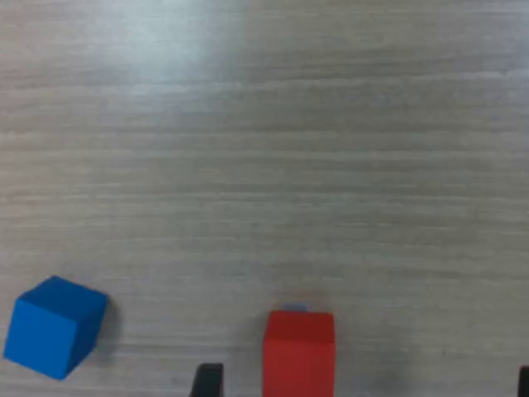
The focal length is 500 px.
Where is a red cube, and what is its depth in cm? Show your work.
Position in the image: (299, 351)
Edge pixels: (262, 353), (335, 353)
Size in pixels = 335 − 262 = 73 px
Actual size ≈ 2.5 cm
Depth = focal length × actual size / size in pixels = 500 × 2.5 / 73 = 17.1 cm
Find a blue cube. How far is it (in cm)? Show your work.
Position in the image: (54, 327)
Edge pixels: (37, 371), (70, 282)
Size in pixels = √((70 − 37)² + (371 − 282)²) = 95 px
Actual size ≈ 3.5 cm
Depth = focal length × actual size / size in pixels = 500 × 3.5 / 95 = 18.4 cm
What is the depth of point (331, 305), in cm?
19.9
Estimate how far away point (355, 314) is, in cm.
19.9
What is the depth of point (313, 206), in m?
0.193
